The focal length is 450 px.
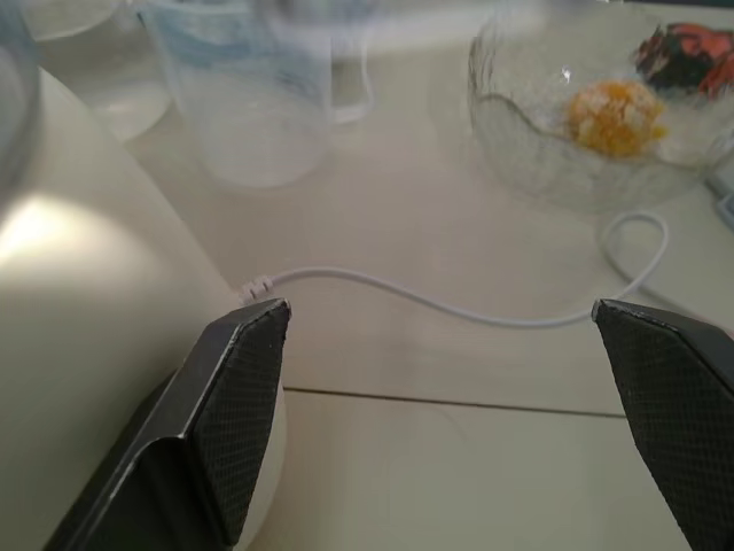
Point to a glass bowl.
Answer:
(586, 116)

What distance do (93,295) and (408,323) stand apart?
178 mm

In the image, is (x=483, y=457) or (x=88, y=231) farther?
(x=483, y=457)

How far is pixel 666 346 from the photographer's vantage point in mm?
74

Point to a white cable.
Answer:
(458, 310)

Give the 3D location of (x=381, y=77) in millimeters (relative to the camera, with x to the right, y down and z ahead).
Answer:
(13, -145, 331)

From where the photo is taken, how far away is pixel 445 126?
12.37 inches

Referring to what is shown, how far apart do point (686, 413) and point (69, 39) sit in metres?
0.317

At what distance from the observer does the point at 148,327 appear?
7.9 cm

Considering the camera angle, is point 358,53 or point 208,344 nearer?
point 208,344

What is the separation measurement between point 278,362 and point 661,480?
0.070m

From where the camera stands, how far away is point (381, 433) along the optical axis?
0.203 m

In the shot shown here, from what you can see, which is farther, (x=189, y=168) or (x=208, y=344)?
(x=189, y=168)

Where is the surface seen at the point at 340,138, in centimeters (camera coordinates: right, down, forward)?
(-1.5, -9.0, 30.0)

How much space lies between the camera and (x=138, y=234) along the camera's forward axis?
0.087m

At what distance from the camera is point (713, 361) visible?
6.5 centimetres

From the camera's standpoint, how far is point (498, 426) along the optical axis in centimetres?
20.8

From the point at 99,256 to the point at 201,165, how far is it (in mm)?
225

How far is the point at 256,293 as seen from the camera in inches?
8.96
